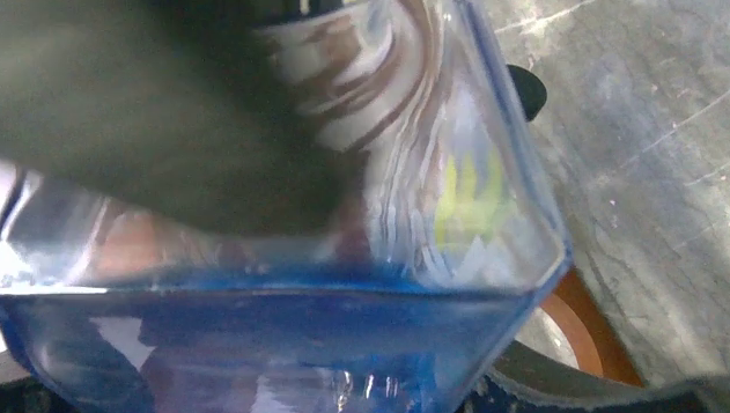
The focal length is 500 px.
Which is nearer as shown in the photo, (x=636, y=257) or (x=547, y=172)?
(x=636, y=257)

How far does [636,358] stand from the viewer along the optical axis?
259 mm

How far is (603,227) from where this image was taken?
10.32 inches

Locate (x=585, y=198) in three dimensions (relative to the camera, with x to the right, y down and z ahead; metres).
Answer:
(0.112, -0.004, 0.268)

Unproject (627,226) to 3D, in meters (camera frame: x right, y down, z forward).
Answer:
(0.124, 0.010, 0.250)

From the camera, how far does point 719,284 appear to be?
0.219 metres

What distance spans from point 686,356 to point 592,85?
0.433 feet

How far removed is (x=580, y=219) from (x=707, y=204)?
64mm

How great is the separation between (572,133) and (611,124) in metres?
0.023

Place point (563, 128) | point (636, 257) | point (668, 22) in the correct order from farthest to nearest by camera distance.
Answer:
point (563, 128) > point (636, 257) > point (668, 22)

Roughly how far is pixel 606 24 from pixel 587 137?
0.173 feet

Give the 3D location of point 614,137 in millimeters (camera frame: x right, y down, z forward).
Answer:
(117, -33, 248)

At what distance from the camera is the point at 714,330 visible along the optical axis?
224 millimetres

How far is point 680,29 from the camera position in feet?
0.699

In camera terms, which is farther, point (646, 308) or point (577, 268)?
point (577, 268)

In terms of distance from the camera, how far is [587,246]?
274mm

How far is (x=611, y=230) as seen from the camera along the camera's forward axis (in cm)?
25.9

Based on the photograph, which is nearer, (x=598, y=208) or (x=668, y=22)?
(x=668, y=22)

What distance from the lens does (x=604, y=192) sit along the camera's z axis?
0.258 m

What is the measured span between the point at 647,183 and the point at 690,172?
0.019 metres

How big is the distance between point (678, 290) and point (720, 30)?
109 millimetres

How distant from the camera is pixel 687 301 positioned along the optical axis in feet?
0.759

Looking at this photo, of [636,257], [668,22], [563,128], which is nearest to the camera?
[668,22]
